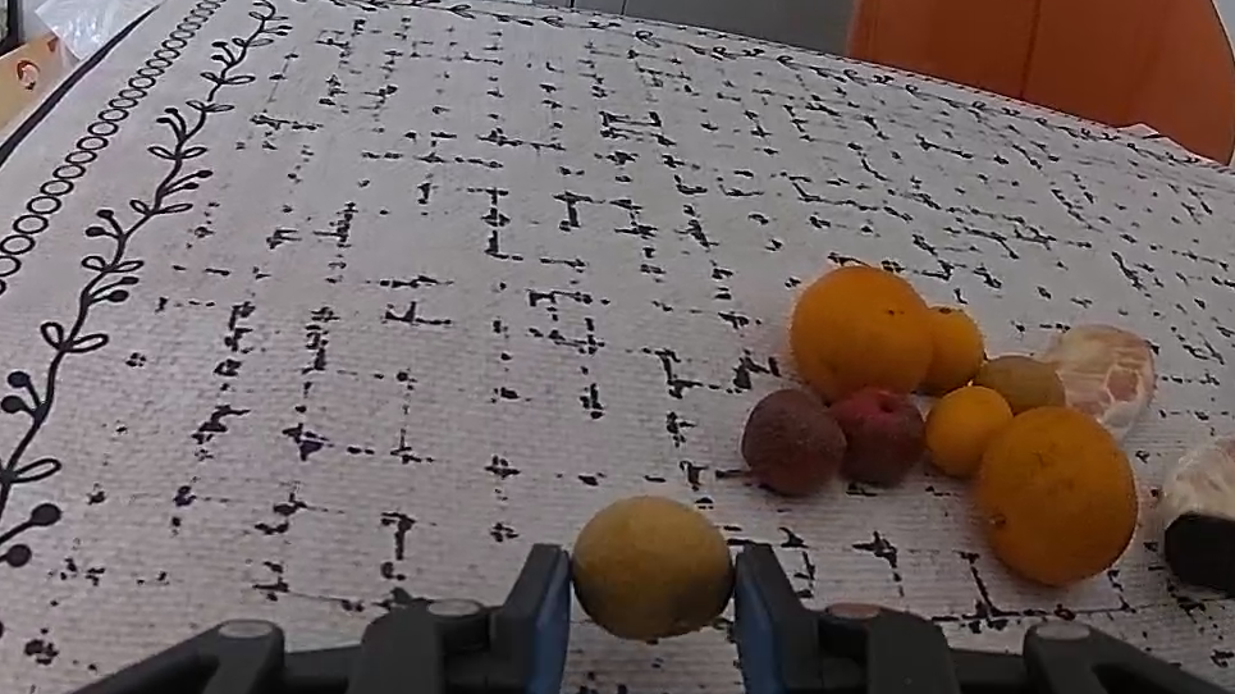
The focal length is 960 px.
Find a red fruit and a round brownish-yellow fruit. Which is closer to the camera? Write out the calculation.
Red fruit: pixel (883, 427), depth ~ 22.5 cm
Round brownish-yellow fruit: pixel (649, 560), depth ~ 14.7 cm
Depths: 14.7 < 22.5
Answer: round brownish-yellow fruit
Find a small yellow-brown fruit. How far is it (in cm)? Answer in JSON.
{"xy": [1025, 380], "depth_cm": 25.3}
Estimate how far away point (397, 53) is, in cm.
38.5
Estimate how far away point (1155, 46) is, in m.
0.83
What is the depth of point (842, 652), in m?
0.10
